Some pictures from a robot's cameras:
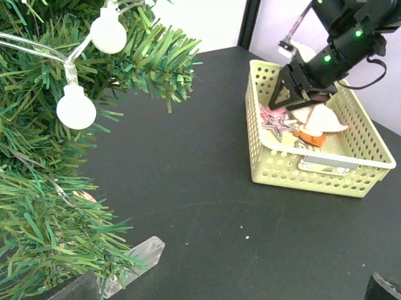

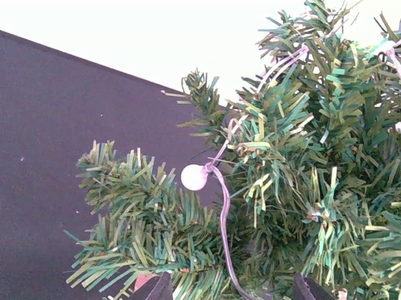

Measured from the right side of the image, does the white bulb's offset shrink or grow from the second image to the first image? Grow.
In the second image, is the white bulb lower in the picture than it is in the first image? Yes.
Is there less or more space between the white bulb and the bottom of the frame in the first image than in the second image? More.
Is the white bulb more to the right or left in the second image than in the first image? Right.
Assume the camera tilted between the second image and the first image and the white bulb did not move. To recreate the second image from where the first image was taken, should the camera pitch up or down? Up.
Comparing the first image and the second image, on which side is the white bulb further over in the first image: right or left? Left.
